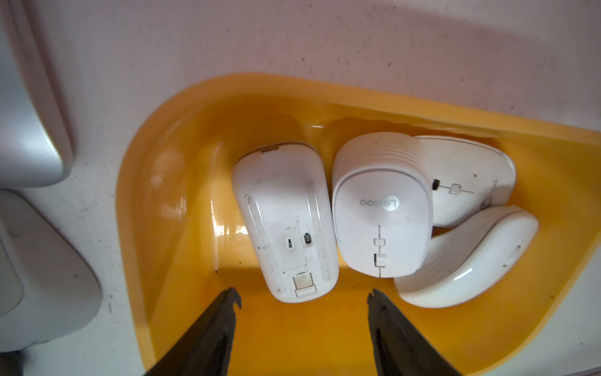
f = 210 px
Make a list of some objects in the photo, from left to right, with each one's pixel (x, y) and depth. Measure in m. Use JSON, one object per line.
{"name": "white computer mouse", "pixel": [280, 191], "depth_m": 0.117}
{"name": "white computer mouse", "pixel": [382, 204], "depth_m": 0.122}
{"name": "white computer mouse", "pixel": [460, 264], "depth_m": 0.138}
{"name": "white computer mouse", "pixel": [468, 177], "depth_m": 0.133}

